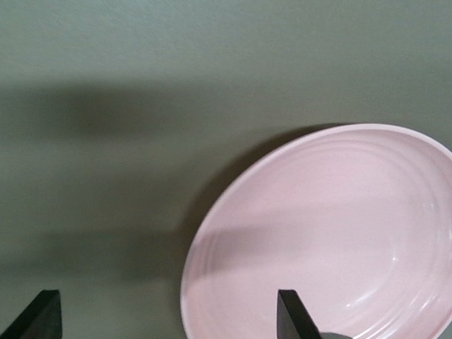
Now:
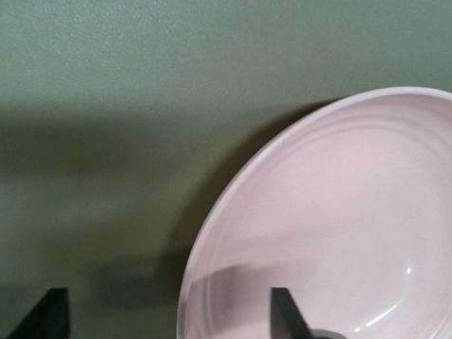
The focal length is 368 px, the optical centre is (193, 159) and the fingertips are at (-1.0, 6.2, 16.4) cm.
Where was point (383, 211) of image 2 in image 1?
[362, 216]
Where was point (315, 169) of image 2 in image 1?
[306, 177]
